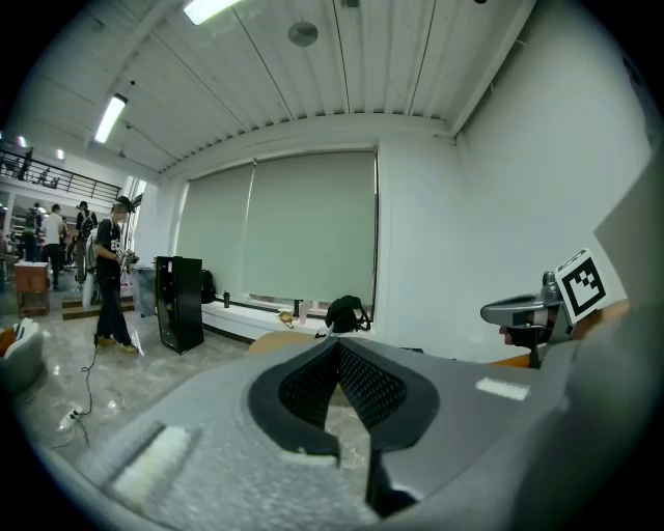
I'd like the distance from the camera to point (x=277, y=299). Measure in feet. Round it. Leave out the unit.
6
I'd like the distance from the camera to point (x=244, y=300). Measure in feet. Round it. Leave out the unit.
7
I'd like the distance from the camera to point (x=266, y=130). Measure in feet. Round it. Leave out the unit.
6
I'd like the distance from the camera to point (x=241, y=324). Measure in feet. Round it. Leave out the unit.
6
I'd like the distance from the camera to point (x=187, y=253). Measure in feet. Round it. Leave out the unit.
7
